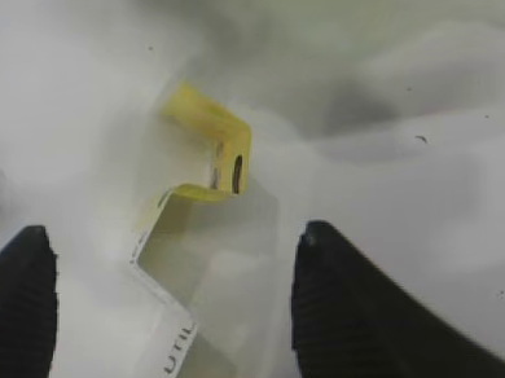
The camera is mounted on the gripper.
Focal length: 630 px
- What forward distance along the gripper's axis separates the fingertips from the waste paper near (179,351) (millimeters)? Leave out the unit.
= 50
